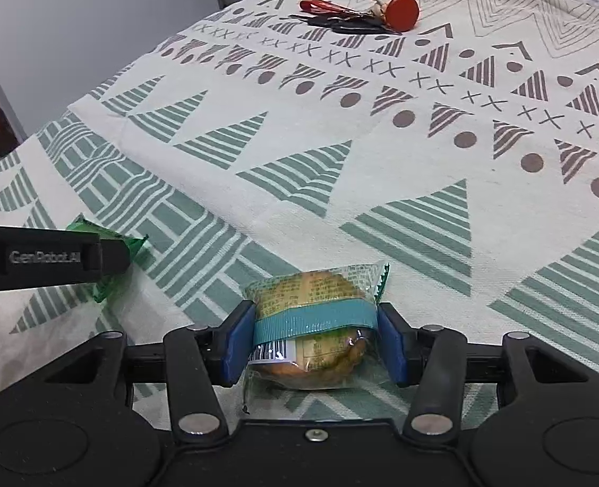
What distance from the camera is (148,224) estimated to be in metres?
0.246

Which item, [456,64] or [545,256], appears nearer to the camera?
[545,256]

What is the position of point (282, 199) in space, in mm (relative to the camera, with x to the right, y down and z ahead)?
(-10, -25, 228)

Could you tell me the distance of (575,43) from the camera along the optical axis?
29.2 cm

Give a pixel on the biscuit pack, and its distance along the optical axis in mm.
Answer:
[314,321], 127 mm

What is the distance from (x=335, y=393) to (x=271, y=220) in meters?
0.104

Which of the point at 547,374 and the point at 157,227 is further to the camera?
the point at 157,227

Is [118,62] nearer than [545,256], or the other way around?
[545,256]

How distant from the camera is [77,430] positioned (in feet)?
0.169

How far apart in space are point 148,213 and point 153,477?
22.7cm

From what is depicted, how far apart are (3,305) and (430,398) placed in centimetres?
28.5

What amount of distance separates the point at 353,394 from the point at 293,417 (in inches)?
1.01

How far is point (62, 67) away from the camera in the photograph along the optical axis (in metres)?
1.082

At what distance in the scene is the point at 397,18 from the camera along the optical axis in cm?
35.7

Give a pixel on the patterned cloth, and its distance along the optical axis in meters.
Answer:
(412, 141), 0.241 meters

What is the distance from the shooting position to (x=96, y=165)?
0.306m

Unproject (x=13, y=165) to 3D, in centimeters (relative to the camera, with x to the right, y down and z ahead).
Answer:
(-31.6, -7.8, 34.7)

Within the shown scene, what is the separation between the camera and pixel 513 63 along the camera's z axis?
28.4 centimetres

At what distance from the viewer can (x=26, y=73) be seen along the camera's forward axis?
3.250 ft
